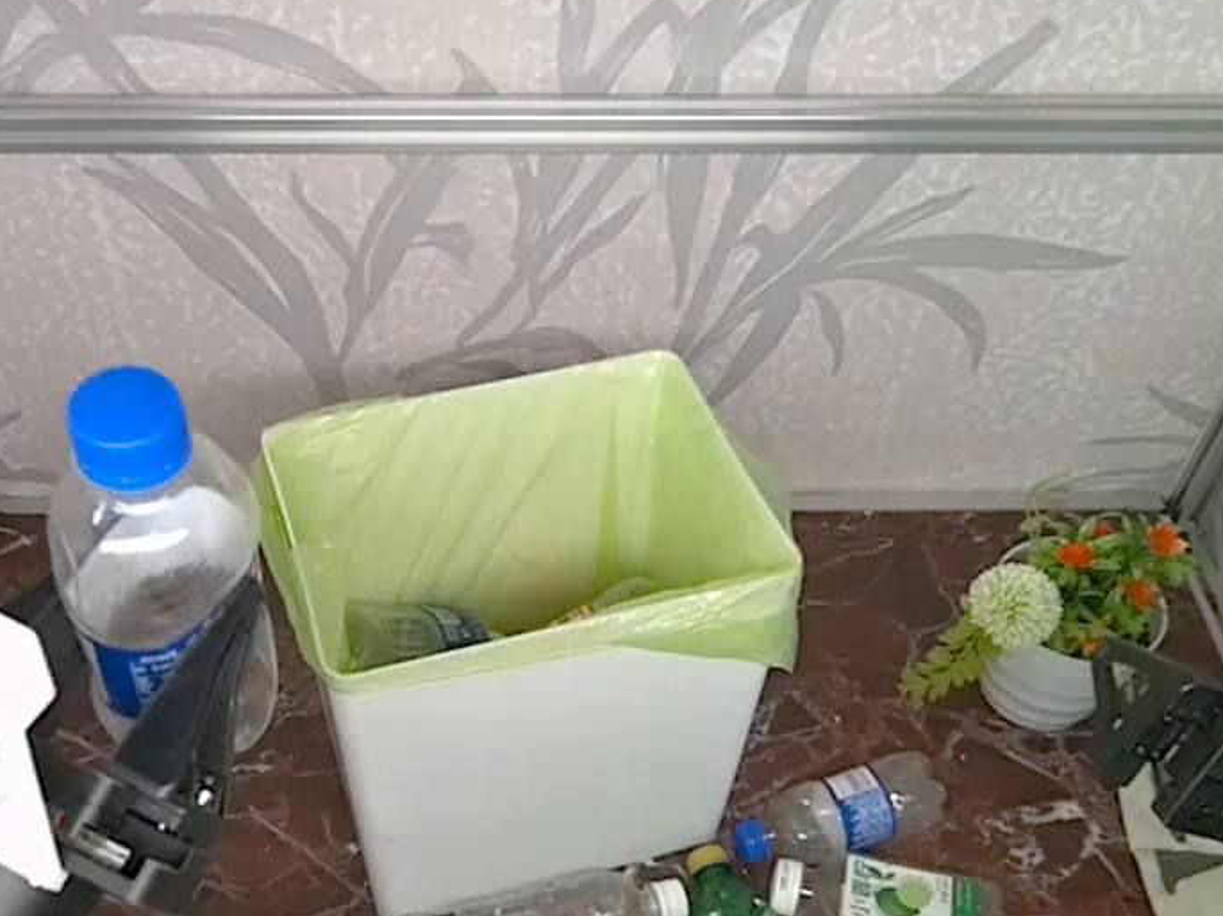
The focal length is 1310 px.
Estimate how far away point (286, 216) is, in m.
1.051
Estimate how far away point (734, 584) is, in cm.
75.7
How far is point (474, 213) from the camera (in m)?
1.053
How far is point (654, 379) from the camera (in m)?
0.904
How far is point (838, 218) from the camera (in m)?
1.065
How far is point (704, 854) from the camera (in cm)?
99.4
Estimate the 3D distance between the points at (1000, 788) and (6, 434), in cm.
92.3
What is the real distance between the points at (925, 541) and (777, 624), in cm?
50.3
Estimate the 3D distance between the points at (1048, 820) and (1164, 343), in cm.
44.8
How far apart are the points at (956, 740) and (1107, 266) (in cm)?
41.8
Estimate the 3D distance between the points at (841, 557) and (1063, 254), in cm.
31.3
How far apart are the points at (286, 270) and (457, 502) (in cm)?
29.7
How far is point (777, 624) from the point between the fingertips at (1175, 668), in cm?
21.3
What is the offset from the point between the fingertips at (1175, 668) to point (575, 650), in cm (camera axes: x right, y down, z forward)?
-30.7, -0.8, 6.7
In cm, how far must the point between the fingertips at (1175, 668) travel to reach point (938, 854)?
36.2
